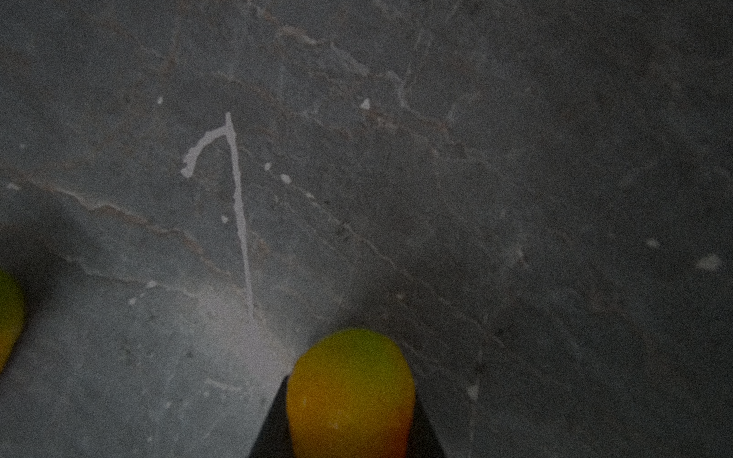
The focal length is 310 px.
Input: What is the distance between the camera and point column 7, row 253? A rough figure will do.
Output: 105 mm.
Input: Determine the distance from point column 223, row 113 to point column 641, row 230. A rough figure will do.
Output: My estimate is 129 mm.
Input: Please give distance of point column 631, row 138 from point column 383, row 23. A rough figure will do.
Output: I'd say 77 mm.
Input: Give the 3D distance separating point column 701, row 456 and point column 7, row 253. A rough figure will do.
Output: Somewhere around 233 mm.
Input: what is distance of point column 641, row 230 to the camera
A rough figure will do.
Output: Approximately 91 mm.
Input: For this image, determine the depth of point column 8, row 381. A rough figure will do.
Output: It's roughly 111 mm from the lens.
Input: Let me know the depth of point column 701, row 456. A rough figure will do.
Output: 96 mm from the camera.
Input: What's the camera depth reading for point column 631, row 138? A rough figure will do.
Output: About 89 mm.
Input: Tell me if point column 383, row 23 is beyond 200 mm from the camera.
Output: No
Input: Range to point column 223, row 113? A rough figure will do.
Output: 95 mm or so.
